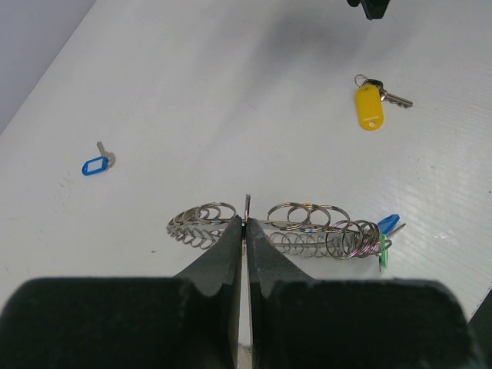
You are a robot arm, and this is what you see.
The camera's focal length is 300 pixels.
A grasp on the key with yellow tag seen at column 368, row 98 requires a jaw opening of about 2.2 centimetres.
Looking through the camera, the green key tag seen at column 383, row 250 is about 25.4 centimetres away.
